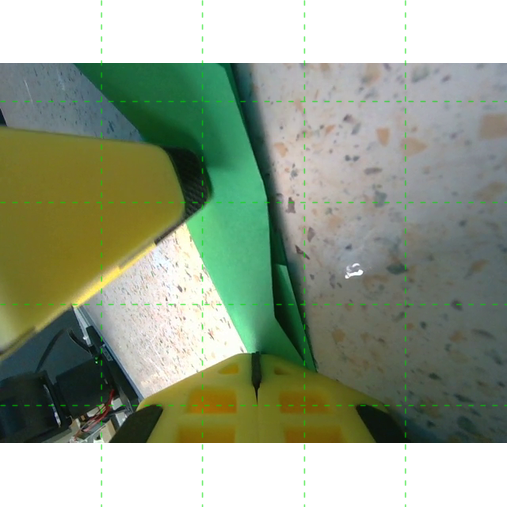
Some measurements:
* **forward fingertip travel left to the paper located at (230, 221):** 0.7 cm
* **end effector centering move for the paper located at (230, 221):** 0.8 cm to the left, 4.5 cm up
